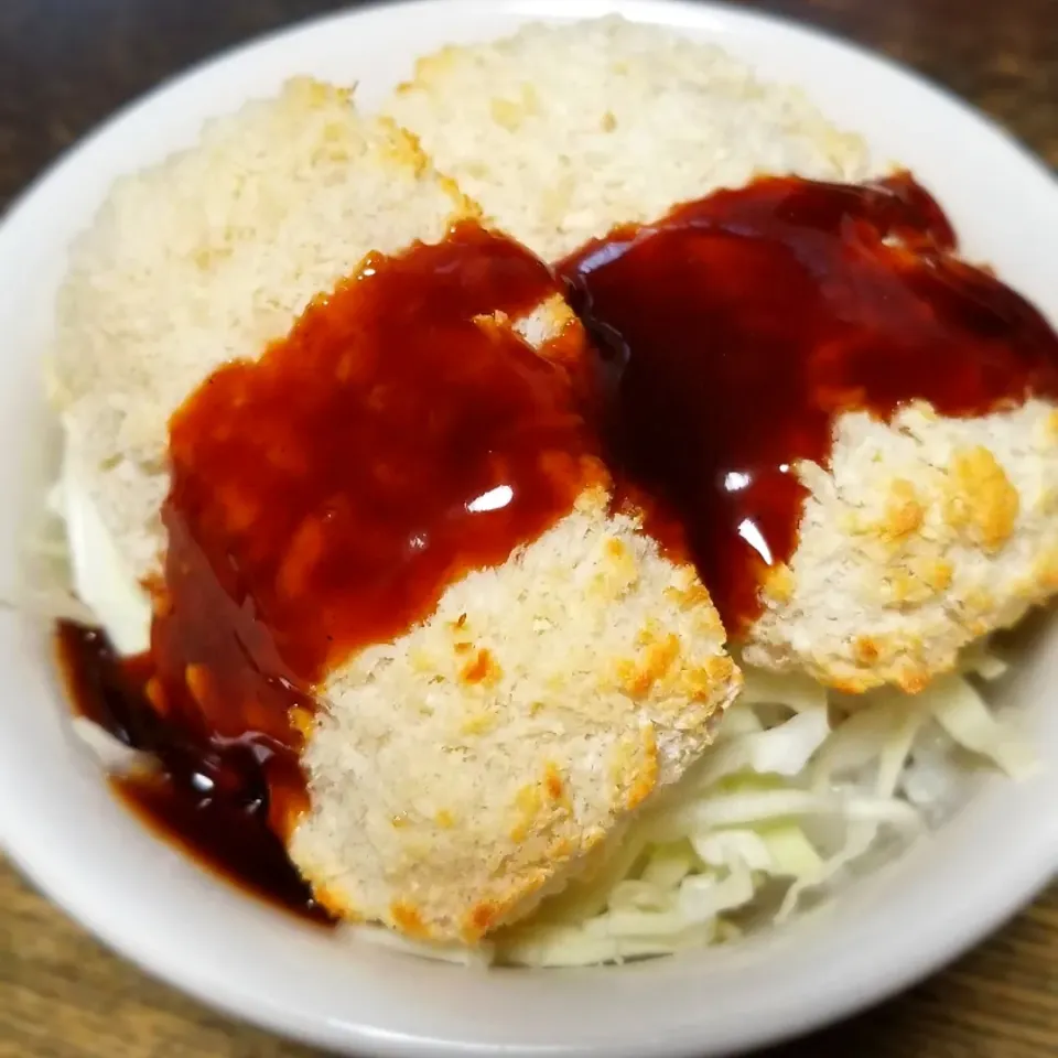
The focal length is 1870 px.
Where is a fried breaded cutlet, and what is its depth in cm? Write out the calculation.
Pixel: (500, 644)
Endpoints: (176, 161), (580, 862)
Apparent size = sqrt((580 - 176)^2 + (862 - 161)^2) = 809 px
Physical size: about 10.0 cm
Depth = focal length * physical size / apparent size = 1870 * 10.0 / 809 = 23.1 cm
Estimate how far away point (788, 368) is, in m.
0.240
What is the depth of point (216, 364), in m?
0.247
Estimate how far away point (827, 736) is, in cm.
25.9
